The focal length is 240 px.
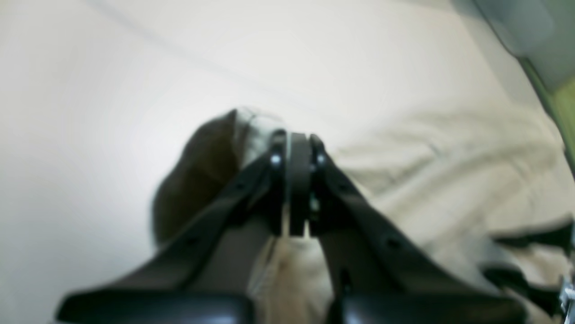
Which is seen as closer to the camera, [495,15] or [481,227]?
[481,227]

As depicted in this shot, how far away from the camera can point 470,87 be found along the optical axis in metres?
0.42

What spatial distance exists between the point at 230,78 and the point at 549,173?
0.52 metres

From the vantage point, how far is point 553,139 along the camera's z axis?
1.421 feet

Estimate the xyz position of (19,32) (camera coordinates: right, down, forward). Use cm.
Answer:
(-30.1, -14.6, 26.0)

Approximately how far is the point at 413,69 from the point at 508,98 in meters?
0.20

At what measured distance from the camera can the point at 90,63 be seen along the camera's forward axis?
264 mm

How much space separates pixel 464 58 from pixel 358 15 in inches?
8.76

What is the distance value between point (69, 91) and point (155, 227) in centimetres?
17.3

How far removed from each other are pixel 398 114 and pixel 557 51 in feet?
1.56

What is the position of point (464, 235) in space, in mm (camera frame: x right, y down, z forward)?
(218, 89, 306)

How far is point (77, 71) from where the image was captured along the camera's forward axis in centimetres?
25.7

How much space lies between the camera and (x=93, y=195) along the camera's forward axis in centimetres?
21.5

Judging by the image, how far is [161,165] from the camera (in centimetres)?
23.8

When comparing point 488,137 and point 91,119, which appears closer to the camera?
point 91,119

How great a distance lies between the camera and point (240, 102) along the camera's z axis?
0.29 metres

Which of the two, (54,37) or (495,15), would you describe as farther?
(495,15)

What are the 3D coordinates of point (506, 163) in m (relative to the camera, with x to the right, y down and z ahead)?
(0.330, -0.002, 0.372)

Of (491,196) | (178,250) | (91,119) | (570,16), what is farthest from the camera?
(570,16)

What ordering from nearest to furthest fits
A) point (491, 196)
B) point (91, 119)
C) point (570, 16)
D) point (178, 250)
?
point (178, 250), point (91, 119), point (491, 196), point (570, 16)

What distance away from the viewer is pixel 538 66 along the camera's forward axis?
0.54 metres

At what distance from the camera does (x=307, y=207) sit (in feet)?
0.33

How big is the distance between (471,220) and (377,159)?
14.9 cm
